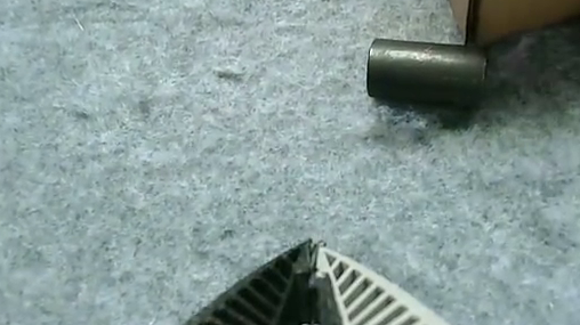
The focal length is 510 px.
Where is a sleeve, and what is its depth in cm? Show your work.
Position in the image: (425, 72)
Endpoints: (367, 68), (484, 77)
Size in the image = sqrt((484 - 367)^2 + (77 - 68)^2) = 117 px
Actual size ≈ 3.4 cm
Distance from the camera = focal length * actual size / size in the image = 510 * 3.4 / 117 = 14.8 cm
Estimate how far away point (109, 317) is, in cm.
16.4
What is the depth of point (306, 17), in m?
0.18
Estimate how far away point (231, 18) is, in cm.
18.3
